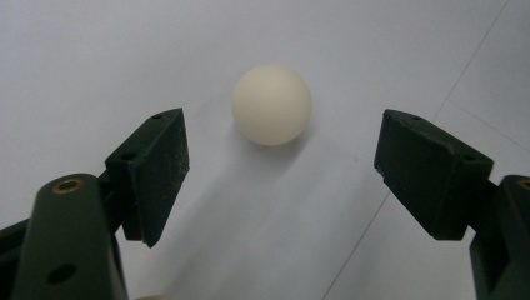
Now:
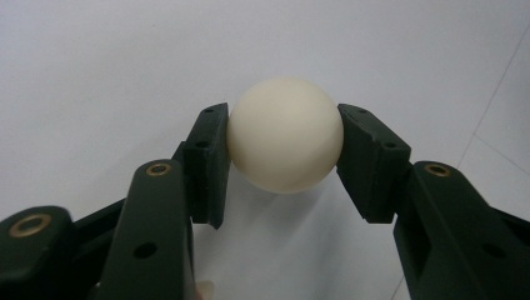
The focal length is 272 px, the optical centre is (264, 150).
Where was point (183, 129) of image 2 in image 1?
[197, 102]
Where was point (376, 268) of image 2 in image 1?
[354, 205]
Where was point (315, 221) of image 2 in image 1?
[303, 170]
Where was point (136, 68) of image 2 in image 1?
[160, 58]
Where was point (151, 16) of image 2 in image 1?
[171, 18]
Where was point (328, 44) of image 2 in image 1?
[316, 31]
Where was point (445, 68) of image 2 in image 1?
[423, 46]
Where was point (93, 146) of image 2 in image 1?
[130, 117]
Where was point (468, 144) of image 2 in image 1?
[440, 109]
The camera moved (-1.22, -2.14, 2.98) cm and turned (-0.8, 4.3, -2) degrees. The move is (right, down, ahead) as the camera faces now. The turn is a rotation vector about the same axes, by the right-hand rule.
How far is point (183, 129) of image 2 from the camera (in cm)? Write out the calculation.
Match in image 1: (197, 102)
Lens distortion: small
Corrected for the turn = (197, 102) rotated by (0.8, -4.3, 2) degrees = (177, 94)
Shift in y = 94 − 129 = -35 px
Pixels from centre = 94 − 150 = -56 px
Depth = (focal length × move down − pixels from centre × move ahead) ÷ shift = (272 × (-2.14) − (-56) × 2.98) ÷ (-35) = (-582.08 − (-166.88)) ÷ (-35) = -415.2 ÷ (-35) = 11.9 cm
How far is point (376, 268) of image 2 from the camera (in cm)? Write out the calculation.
Match in image 1: (354, 205)
Lens distortion: small
Corrected for the turn = (354, 205) rotated by (0.8, -4.3, 2) degrees = (330, 203)
Shift in y = 203 − 268 = -65 px
Pixels from centre = 203 − 150 = 53 px
Depth = (focal length × move down − pixels from centre × move ahead) ÷ shift = (272 × (-2.14) − 53 × 2.98) ÷ (-65) = (-582.08 − 157.94) ÷ (-65) = -740.02 ÷ (-65) = 11.4 cm
